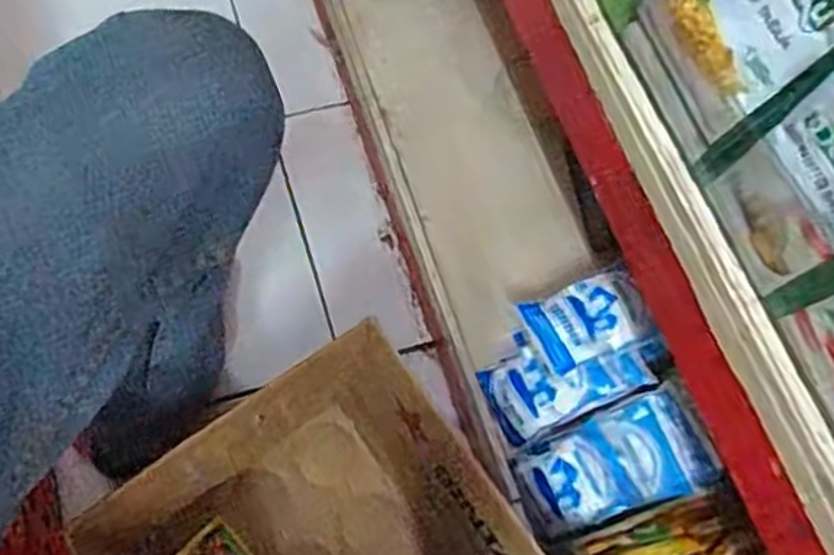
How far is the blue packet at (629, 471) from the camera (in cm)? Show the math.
Opposite edges: (523, 503), (701, 432)
Real size ≈ 16.2 cm
Size in pixels = sqrt((701 - 523)^2 + (503 - 432)^2) = 192 px
Focal length ≈ 810 px
Depth = focal length * real size / size in pixels = 810 * 16.2 / 192 = 68.3 cm
